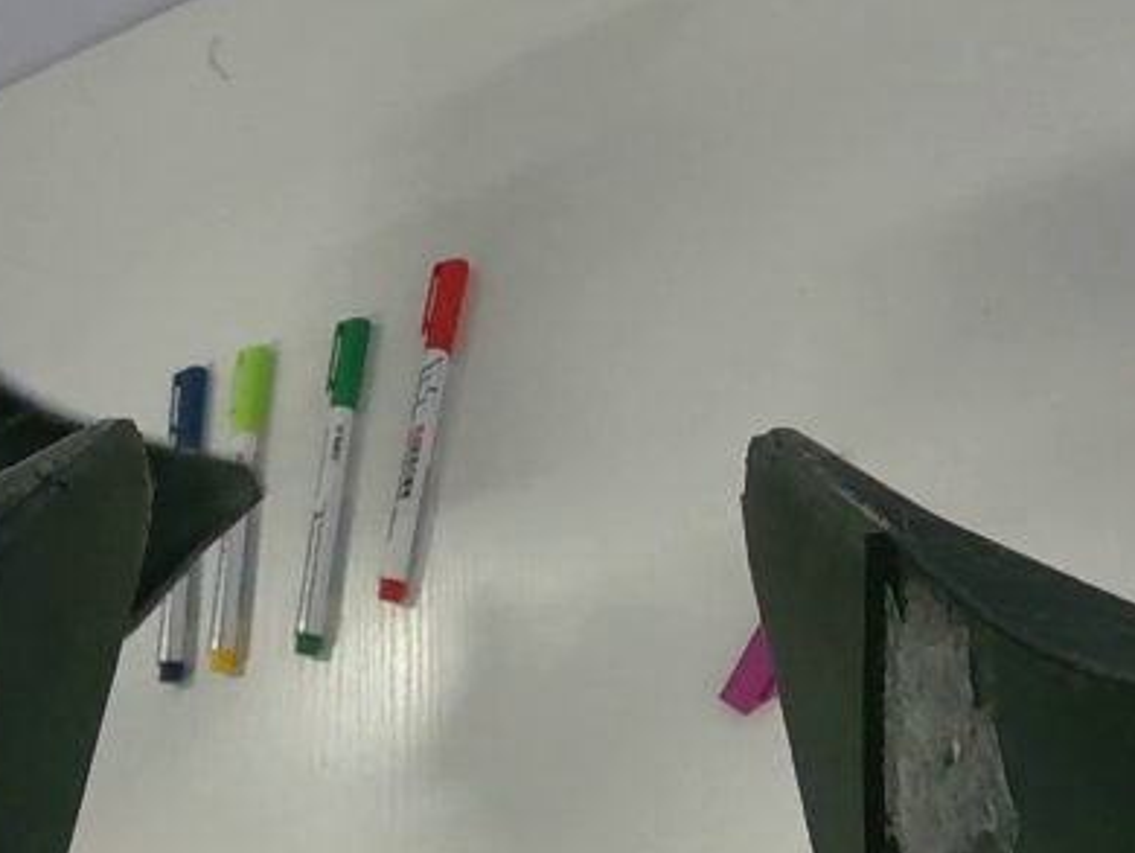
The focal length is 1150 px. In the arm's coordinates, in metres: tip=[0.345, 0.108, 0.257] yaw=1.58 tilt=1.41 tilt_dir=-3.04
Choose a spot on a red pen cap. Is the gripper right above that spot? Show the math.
Red pen cap: at (452, 275)
Where the gripper would land: (873, 719)
Error right in the image ~ -0.141 m
Error up in the image ~ 0.184 m
Image right, in the arm's axes = (cos(yaw), sin(yaw)) = (cos(1.58), sin(1.58)) = (-0.009, 1.000)
Image up, in the arm's axes = (-sin(yaw), cos(yaw)) = (-1.000, -0.009)
Move = error right * image right + error up * image up = -0.141 * (-0.009, 1.000) + 0.184 * (-1.000, -0.009) = (-0.183, -0.143) m
Target = tip + move = (0.345, 0.108) + (-0.183, -0.143) = (0.162, -0.035) m
Length of the move = sqrt((-0.183)**2 + (-0.143)**2) = 0.232 m
Lined up (within 0.02 m)? 0.232 >= 0.02, so no
